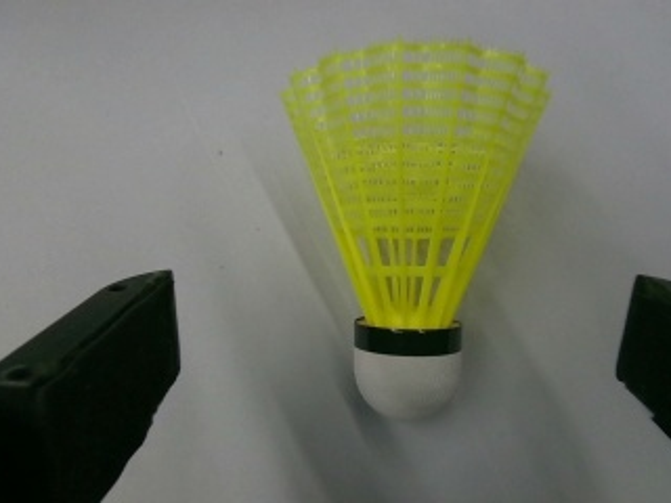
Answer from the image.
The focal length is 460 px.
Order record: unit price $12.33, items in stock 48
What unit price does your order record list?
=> The unit price listed is $12.33.
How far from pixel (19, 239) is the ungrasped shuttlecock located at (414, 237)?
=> 127 mm
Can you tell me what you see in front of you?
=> A yellow shuttlecock with a white tip is lying on a plain pale surface between two dark gripper fingers.
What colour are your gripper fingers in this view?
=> My gripper fingers are black.
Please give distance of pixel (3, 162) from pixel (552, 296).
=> 182 mm
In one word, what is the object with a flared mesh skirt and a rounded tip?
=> Shuttlecock
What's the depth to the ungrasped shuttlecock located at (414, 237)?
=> 99 mm
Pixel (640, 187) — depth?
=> 136 mm
